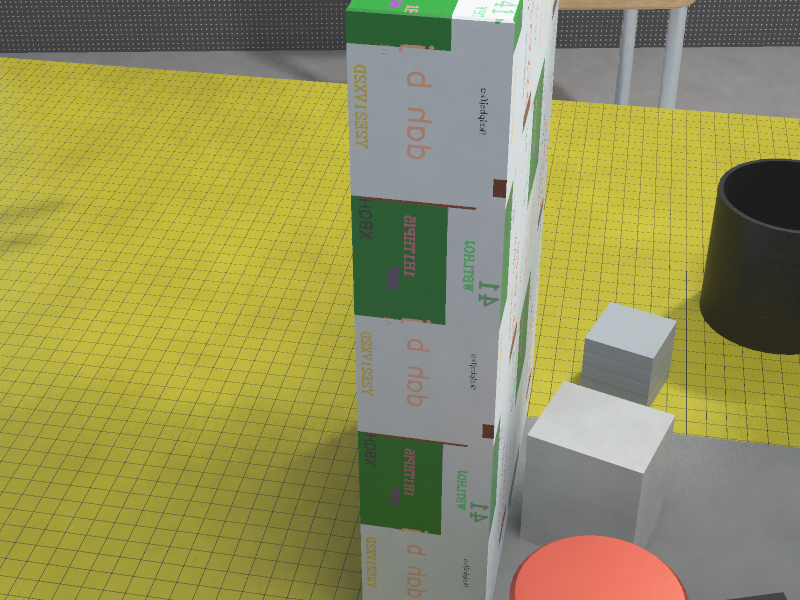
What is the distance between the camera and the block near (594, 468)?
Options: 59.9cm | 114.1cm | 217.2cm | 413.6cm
59.9cm
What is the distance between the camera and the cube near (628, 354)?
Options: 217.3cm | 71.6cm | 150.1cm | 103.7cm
71.6cm
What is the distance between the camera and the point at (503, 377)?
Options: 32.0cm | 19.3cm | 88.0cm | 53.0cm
53.0cm
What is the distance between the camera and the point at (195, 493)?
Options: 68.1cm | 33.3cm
68.1cm
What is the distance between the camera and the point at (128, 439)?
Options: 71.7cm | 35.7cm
71.7cm
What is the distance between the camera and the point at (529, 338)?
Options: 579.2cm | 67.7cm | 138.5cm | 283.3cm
67.7cm
